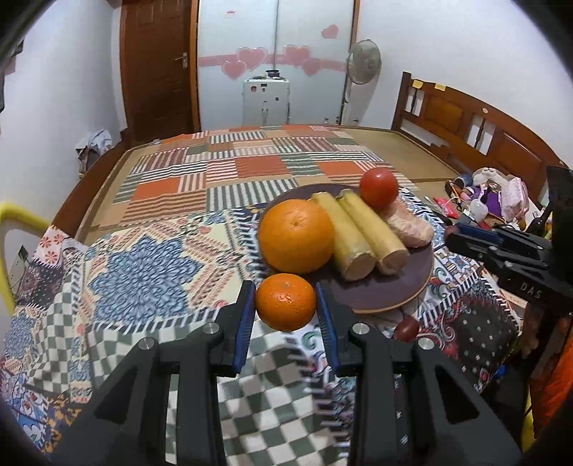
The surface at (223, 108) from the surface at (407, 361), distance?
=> Somewhere around 2138 mm.
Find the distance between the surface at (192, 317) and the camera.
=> Depth: 171 mm.
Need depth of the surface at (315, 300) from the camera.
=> About 114 mm from the camera.
